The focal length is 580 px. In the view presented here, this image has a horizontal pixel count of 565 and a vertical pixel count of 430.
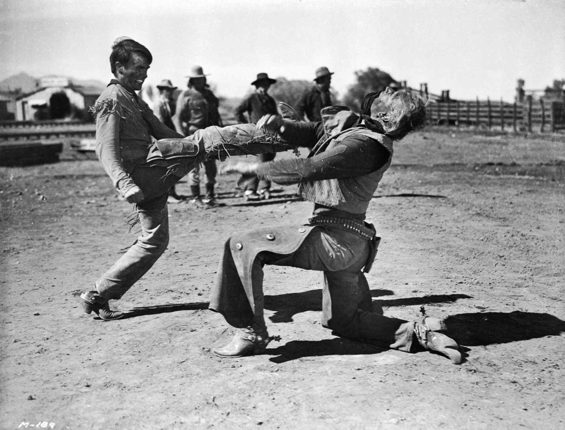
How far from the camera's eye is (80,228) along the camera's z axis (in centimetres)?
844

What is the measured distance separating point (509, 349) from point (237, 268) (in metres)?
1.87

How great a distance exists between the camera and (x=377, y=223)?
755cm

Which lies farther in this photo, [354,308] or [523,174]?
[523,174]

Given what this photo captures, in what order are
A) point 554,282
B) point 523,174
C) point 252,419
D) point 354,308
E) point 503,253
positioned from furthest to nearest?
point 523,174 → point 503,253 → point 554,282 → point 354,308 → point 252,419

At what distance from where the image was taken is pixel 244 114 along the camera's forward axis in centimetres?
1059

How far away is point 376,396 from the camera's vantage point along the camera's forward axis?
321 cm

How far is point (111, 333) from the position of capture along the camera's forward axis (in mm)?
4305

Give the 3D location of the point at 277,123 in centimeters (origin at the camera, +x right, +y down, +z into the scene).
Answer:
(-3, -58, 370)

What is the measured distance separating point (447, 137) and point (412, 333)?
69.6 feet

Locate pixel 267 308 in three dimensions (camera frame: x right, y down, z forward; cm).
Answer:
(-13, 77, 478)

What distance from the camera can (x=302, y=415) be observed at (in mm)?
3045

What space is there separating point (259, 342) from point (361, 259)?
845 millimetres

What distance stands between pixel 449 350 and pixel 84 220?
6771 mm

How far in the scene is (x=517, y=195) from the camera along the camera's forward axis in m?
9.55

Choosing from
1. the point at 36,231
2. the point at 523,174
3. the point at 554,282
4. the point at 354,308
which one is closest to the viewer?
the point at 354,308

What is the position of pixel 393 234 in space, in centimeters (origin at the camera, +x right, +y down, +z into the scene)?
(133, 23, 699)

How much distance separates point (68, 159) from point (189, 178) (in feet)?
32.8

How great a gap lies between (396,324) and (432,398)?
714 millimetres

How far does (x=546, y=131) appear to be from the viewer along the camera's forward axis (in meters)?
25.6

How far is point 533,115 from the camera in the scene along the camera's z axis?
27781 millimetres

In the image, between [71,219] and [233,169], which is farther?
[71,219]

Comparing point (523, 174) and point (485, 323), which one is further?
point (523, 174)
